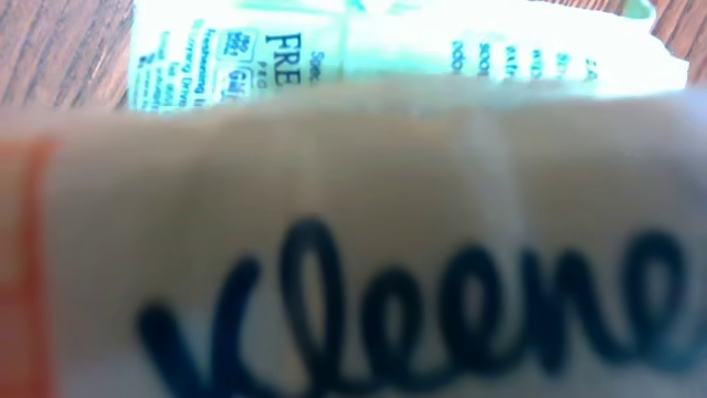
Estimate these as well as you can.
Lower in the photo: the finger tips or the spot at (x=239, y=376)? the spot at (x=239, y=376)
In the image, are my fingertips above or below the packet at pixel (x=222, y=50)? below
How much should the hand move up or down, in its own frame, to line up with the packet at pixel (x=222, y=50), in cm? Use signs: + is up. 6.4
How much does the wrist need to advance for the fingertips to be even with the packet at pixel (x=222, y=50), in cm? 6.8
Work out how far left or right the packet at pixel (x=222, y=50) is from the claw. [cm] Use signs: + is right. -4.7
